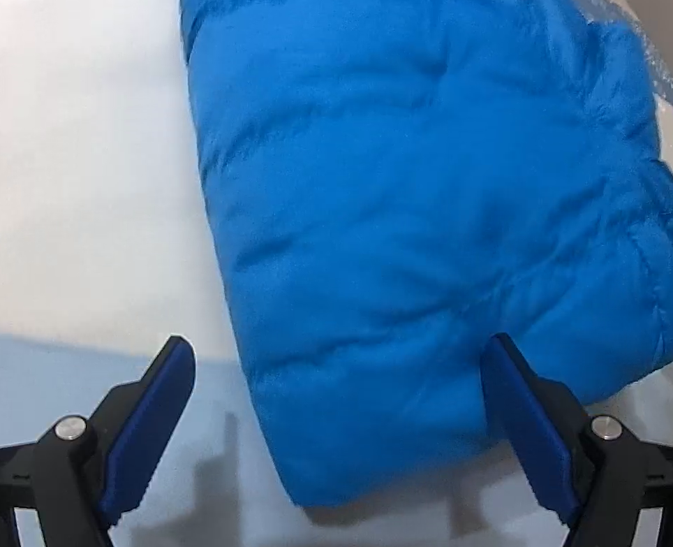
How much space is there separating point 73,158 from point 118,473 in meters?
0.163

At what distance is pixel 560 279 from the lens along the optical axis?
13.3 cm

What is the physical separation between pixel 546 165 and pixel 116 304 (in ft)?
0.587

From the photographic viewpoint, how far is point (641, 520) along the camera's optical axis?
202 mm

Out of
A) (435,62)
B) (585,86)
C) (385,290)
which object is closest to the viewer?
(385,290)

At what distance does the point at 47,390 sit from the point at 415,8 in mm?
220

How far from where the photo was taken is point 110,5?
19.6 cm

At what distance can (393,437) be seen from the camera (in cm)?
11.9

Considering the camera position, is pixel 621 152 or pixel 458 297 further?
pixel 621 152

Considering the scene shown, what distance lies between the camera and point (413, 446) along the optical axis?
121 millimetres

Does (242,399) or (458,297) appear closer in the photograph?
(458,297)

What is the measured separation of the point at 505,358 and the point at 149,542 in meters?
0.149

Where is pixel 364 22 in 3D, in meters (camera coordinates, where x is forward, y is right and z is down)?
(0.144, 0.010, -0.095)

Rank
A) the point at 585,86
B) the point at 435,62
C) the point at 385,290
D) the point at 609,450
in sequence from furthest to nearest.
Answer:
the point at 585,86 → the point at 435,62 → the point at 385,290 → the point at 609,450

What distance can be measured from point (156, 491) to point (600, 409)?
255 mm

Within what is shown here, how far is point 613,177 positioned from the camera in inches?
5.89

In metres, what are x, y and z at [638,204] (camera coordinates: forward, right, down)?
(0.146, 0.127, -0.026)

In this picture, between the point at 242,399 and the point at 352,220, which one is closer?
the point at 352,220

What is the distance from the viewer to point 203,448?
0.513ft

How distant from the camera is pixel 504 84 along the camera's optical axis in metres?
0.153

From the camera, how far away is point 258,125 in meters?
0.136

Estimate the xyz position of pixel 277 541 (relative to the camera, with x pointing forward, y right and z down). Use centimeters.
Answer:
(15.4, -2.5, 11.3)

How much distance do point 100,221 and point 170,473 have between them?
11.1cm
